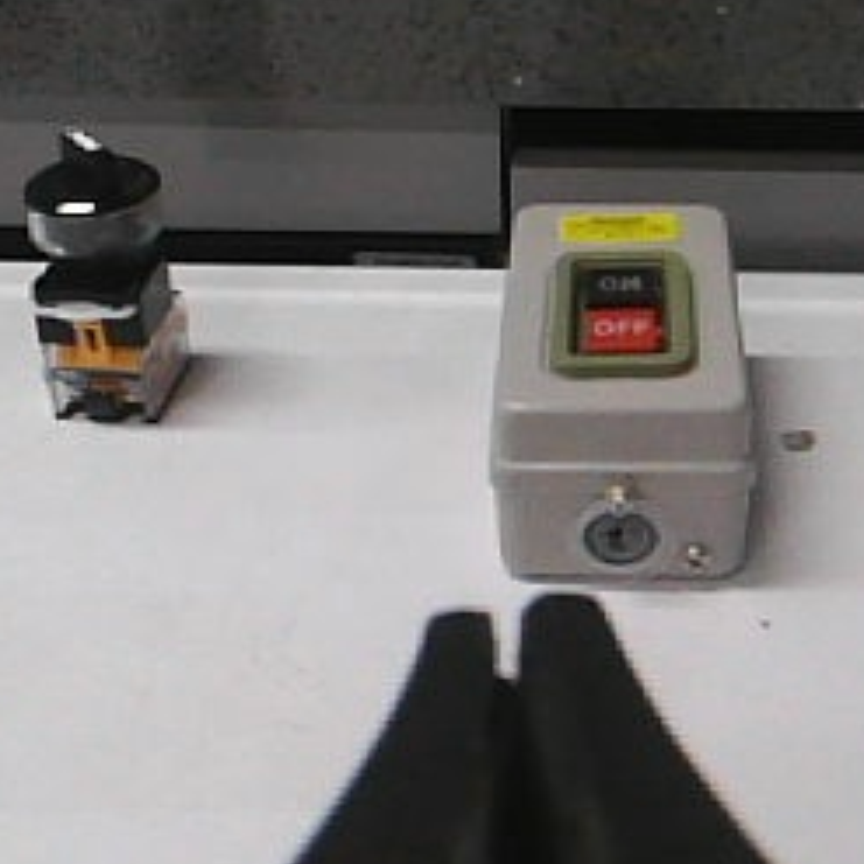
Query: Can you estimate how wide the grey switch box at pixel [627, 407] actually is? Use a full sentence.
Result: The real-world width of the grey switch box at pixel [627, 407] is close to 0.056 m.
